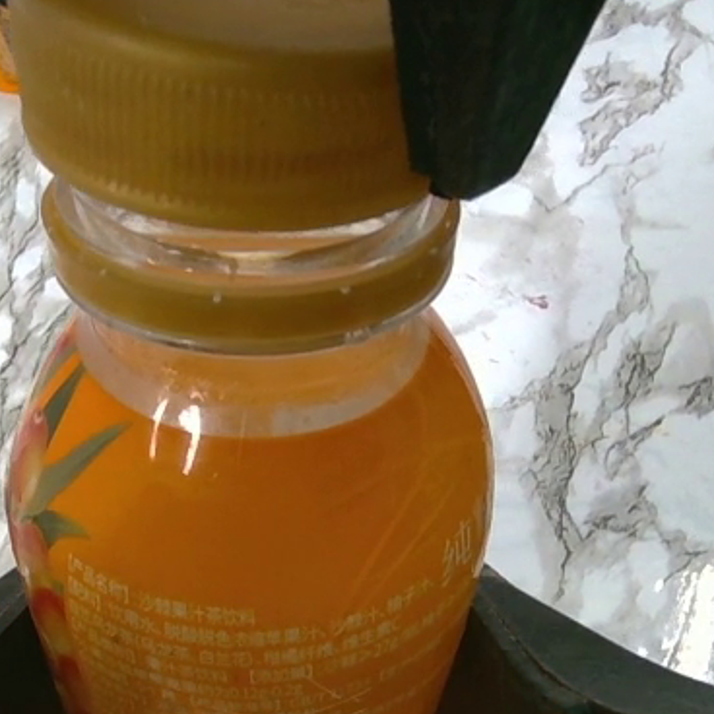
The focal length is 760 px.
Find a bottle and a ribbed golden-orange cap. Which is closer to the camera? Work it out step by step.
Bottle: at (247, 493), depth ~ 7.2 cm
Ribbed golden-orange cap: at (231, 101), depth ~ 5.2 cm
Compare the depths: 5.2 < 7.2
Closer: ribbed golden-orange cap
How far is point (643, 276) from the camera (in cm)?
31.9
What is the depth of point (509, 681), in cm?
8.7
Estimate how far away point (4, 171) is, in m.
0.407
